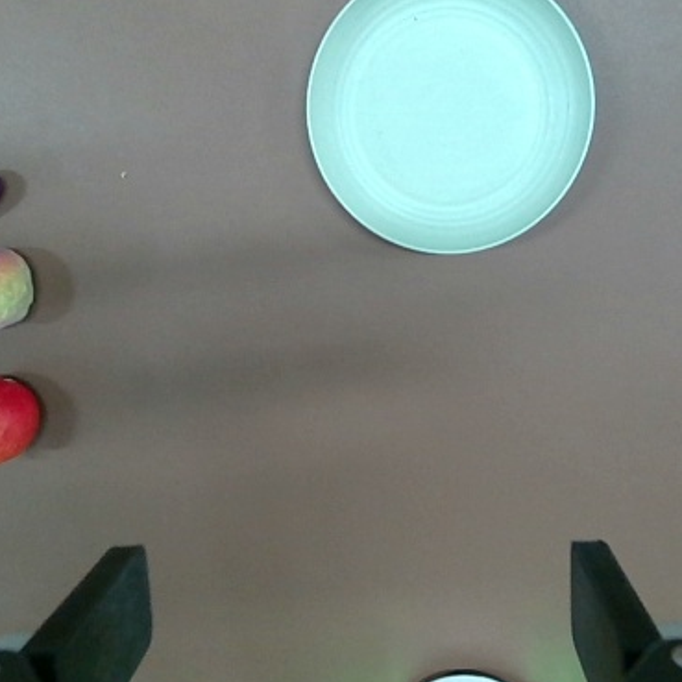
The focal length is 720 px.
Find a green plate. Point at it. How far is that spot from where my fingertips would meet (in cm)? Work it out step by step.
Where the fingertips would meet: at (360, 555), depth ≈ 16.4 cm
Green plate: at (450, 84), depth ≈ 56.7 cm
Forward = object depth − fingertip depth = 56.7 − 16.4 = 40.3 cm
Right of the fingertips ≈ 4.5 cm
Down from the fingertips ≈ -22.7 cm
Straight-line distance = √(forward² + right² + down²) = √(40.3² + 4.5² + (-22.7)²) = 46.5 cm
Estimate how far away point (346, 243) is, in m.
0.609
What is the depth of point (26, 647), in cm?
11.4
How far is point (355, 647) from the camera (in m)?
0.707
